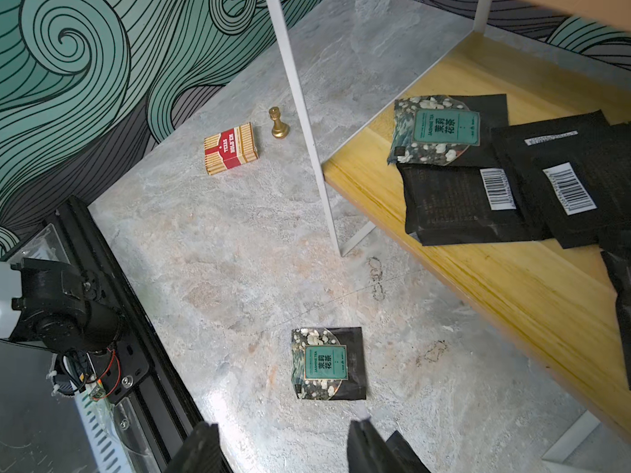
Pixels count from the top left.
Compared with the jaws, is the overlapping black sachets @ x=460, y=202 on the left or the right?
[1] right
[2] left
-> 1
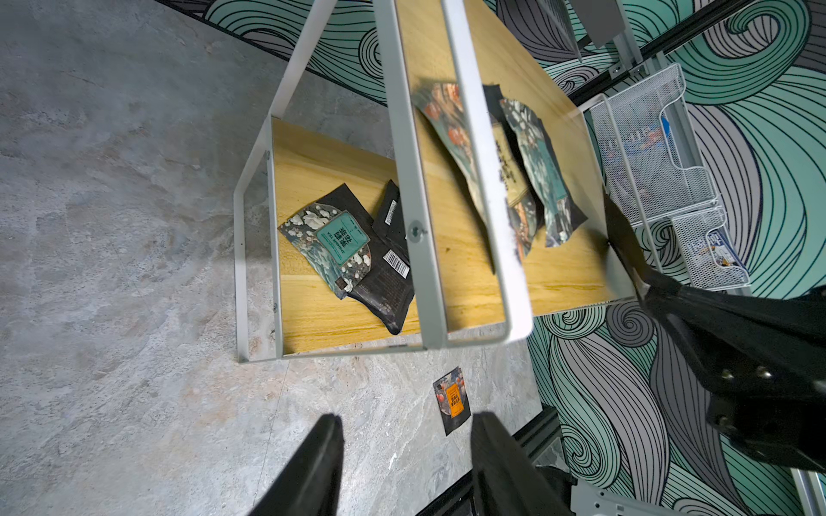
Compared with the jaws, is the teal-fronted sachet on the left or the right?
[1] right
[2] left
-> 2
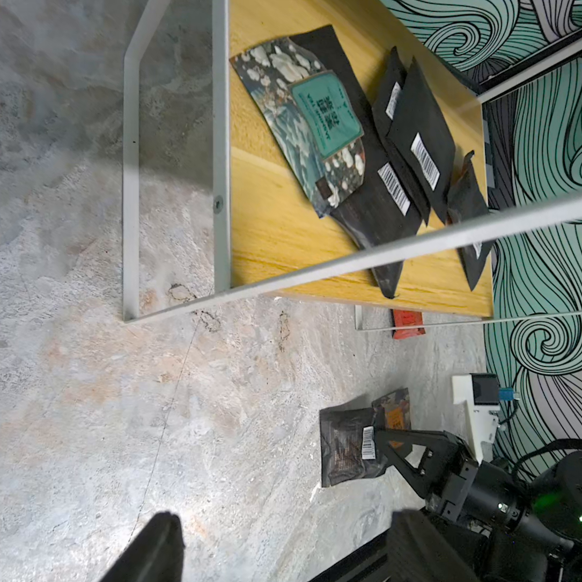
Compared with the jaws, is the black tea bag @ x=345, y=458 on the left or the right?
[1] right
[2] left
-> 1
